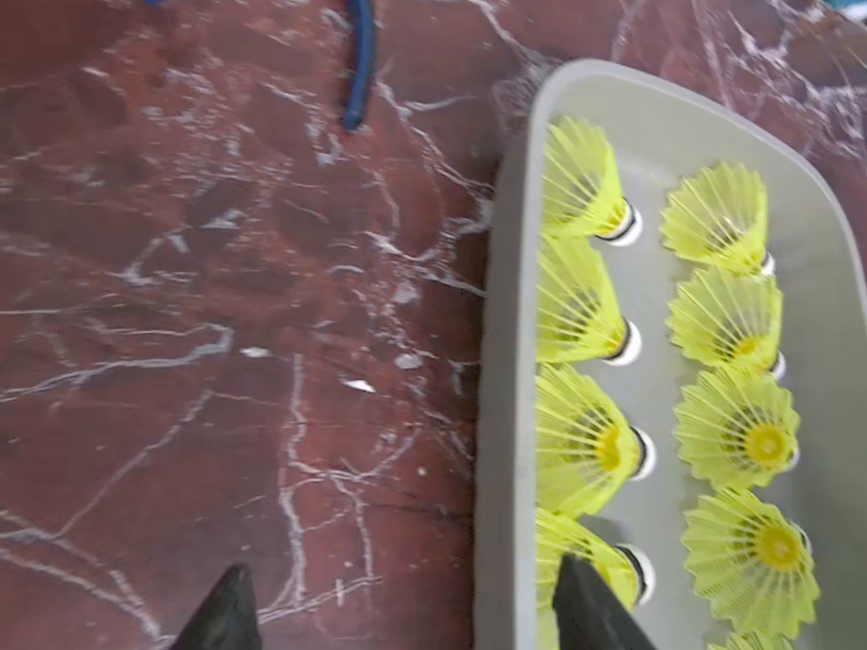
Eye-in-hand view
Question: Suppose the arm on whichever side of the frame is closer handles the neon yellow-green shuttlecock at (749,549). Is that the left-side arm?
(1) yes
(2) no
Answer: (2) no

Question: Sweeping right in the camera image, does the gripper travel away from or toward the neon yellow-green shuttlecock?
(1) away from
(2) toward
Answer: (2) toward

